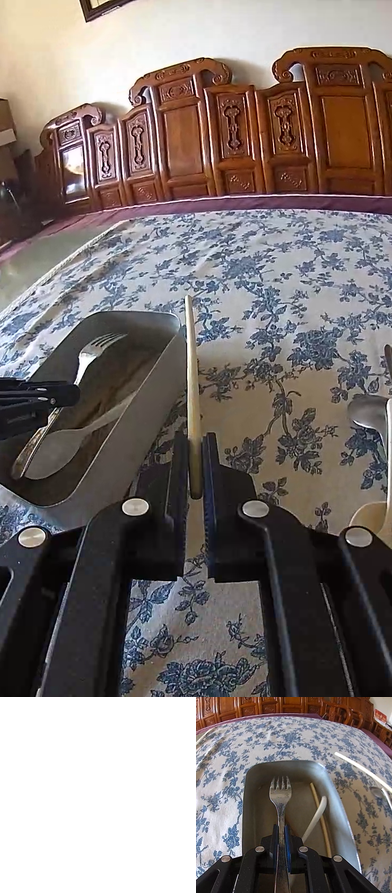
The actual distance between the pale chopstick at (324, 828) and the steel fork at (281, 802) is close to 3.2 inches.
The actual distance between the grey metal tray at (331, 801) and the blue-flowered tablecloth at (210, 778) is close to 10.3 inches.
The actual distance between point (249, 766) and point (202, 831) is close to 6.8 inches.
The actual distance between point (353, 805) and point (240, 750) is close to 12.5 inches.
